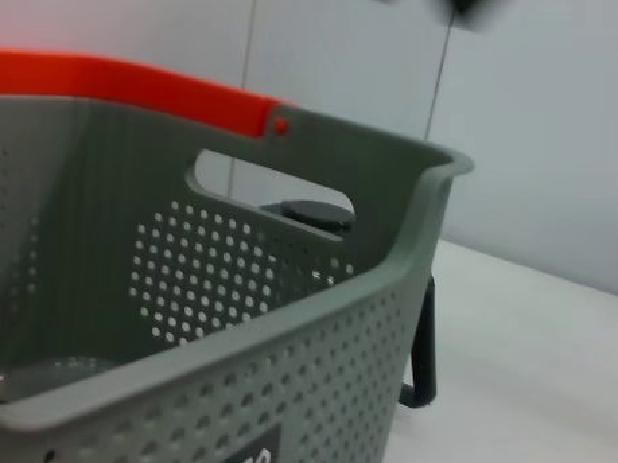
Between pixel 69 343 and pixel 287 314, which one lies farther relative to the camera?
pixel 69 343

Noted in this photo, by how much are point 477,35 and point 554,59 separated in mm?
91

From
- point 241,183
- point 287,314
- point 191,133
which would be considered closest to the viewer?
point 287,314

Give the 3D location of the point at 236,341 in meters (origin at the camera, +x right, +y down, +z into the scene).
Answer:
(-0.020, 0.030, 0.229)

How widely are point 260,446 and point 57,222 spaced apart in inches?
10.54

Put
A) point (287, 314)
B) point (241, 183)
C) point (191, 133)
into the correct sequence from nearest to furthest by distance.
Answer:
1. point (287, 314)
2. point (191, 133)
3. point (241, 183)

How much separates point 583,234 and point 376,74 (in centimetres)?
29.9

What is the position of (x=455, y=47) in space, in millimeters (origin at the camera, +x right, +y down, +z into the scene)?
(168, -210, 931)

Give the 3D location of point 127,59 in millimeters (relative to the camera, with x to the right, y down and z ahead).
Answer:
(-114, -109, 526)

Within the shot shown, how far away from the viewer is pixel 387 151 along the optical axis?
40.9 centimetres

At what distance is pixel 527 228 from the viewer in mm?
928

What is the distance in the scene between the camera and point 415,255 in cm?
32.3

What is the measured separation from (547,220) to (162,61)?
0.52 metres

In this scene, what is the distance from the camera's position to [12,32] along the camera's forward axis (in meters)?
0.45

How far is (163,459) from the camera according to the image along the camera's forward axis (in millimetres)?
227

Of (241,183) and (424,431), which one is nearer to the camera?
(424,431)

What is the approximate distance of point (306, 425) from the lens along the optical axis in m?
0.29

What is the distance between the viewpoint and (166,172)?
0.48m

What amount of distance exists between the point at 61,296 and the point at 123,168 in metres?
0.09

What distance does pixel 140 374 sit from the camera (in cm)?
20.2

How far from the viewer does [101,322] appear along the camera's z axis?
515 mm

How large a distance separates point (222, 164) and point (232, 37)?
3.99 inches

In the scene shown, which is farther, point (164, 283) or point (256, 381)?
point (164, 283)
